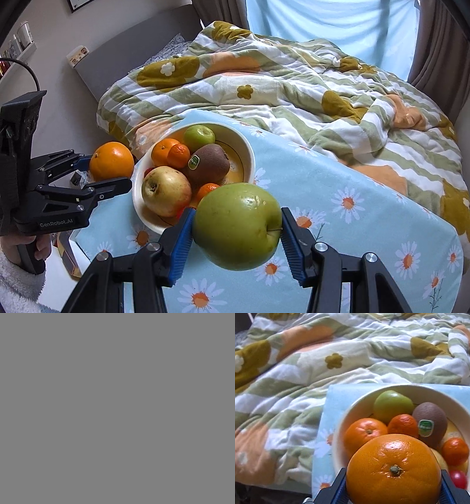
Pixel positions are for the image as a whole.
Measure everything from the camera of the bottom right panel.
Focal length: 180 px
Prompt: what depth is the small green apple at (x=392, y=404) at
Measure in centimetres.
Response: roughly 21.8cm

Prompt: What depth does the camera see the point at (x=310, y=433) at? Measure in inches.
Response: roughly 18.3in

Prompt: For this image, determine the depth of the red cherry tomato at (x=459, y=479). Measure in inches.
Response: roughly 6.2in

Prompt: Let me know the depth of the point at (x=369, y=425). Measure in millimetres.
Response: roughly 205mm

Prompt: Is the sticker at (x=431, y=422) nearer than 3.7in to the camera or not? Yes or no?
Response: no

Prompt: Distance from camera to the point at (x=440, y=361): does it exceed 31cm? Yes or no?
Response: yes

